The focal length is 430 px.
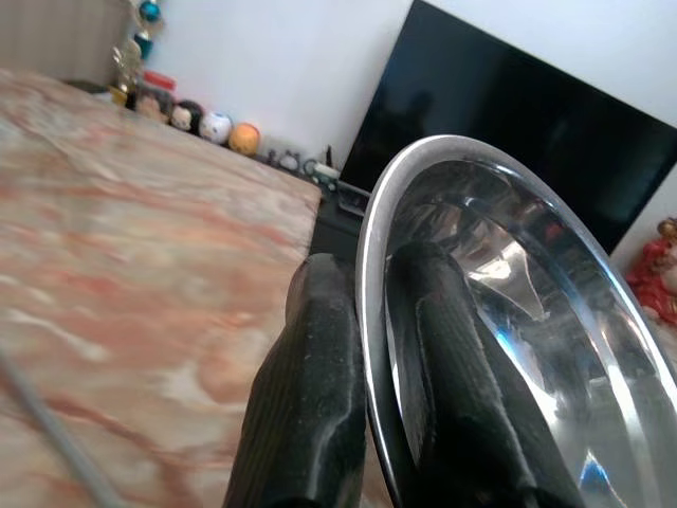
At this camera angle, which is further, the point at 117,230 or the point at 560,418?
the point at 117,230

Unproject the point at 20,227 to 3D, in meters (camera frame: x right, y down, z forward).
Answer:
(-0.283, -0.025, 0.380)

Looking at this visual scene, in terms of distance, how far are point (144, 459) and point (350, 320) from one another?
0.727ft

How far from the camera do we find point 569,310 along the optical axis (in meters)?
0.168

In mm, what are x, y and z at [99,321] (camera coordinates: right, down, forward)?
(-176, 48, 315)

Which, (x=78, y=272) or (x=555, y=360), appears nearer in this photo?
(x=555, y=360)

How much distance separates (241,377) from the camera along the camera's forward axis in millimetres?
322

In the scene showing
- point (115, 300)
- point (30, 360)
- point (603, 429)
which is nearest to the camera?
point (603, 429)

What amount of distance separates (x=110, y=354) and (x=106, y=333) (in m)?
0.021

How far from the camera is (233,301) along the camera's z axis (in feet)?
1.337

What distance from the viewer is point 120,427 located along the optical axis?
0.809ft

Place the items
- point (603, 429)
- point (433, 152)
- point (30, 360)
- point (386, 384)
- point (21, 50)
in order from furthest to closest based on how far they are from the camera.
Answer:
point (21, 50) > point (30, 360) > point (603, 429) > point (433, 152) > point (386, 384)

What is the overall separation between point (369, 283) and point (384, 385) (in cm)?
1.9

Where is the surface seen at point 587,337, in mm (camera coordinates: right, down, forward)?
(96, 32, 166)

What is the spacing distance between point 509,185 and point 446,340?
103 millimetres

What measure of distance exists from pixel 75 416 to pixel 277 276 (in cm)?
26.6

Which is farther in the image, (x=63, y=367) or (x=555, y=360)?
(x=63, y=367)

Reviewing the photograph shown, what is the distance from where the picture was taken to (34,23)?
0.999 metres

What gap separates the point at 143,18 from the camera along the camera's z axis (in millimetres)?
1366

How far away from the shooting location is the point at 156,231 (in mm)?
470

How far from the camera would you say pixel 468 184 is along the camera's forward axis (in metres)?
0.145

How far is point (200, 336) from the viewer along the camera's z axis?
34.4 cm

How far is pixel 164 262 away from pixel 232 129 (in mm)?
1173
